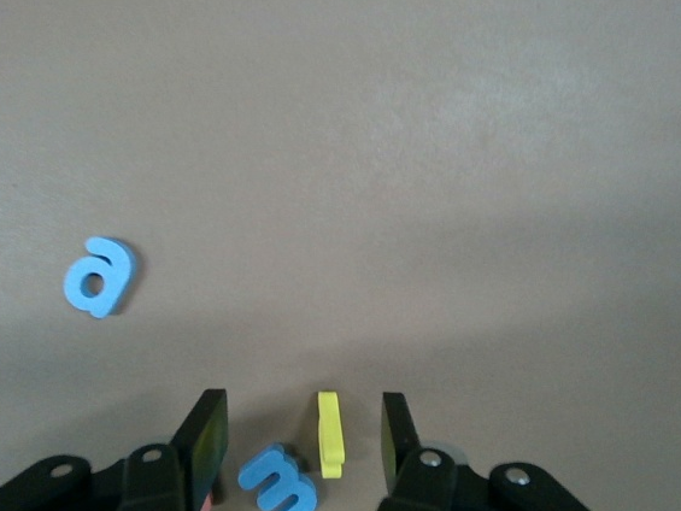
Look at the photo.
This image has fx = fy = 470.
please estimate depth for the point at (430, 154) From the lens, the point at (430, 154) is about 22.2 cm away.
please estimate depth for the blue letter at (280, 485) From the lens, the blue letter at (280, 485) is about 21.5 cm away.
please estimate depth for the yellow letter at (329, 436) From the lens, the yellow letter at (329, 436) is about 20.5 cm away.
please estimate depth for the point at (186, 381) From the lens, the point at (186, 381) is about 21.5 cm away.
please estimate depth for the point at (638, 282) From the lens, the point at (638, 282) is about 23.7 cm away.
please estimate depth for the point at (549, 317) From the lens, the point at (549, 317) is about 23.2 cm away.
